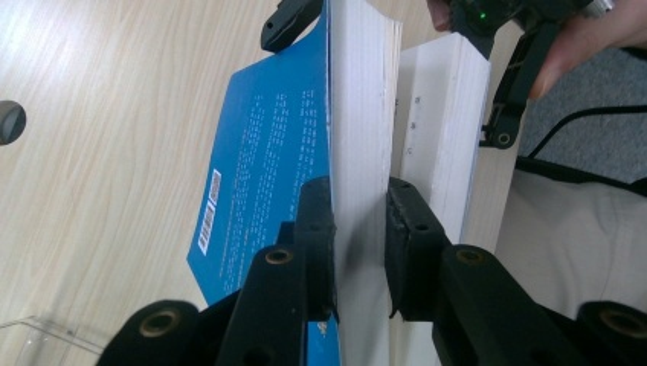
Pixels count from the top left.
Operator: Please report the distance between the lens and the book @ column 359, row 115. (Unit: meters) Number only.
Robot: 0.098
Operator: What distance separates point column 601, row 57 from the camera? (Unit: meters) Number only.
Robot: 0.996
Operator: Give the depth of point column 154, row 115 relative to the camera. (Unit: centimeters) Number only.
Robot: 34.3
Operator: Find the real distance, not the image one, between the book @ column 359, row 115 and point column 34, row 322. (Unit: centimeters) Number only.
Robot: 40.2
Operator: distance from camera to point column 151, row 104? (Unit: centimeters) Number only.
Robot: 34.5
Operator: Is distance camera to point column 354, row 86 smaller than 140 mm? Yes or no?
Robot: yes
